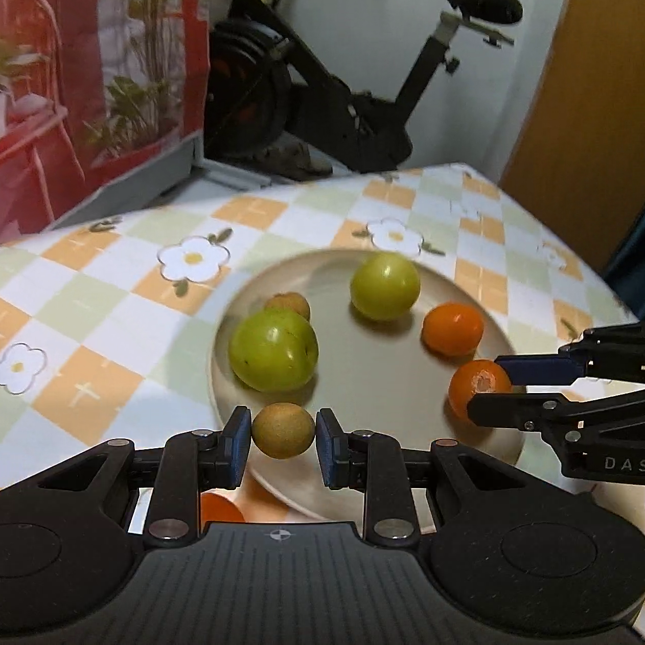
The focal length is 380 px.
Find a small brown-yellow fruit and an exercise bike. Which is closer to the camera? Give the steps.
Small brown-yellow fruit: at (281, 427), depth ≈ 14.5 cm
Exercise bike: at (253, 96), depth ≈ 105.9 cm
Comparison: 14.5 < 105.9
Answer: small brown-yellow fruit
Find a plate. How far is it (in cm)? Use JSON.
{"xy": [378, 378], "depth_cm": 23.1}
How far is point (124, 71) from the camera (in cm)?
71.2
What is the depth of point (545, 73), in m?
0.464
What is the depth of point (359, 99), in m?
0.824
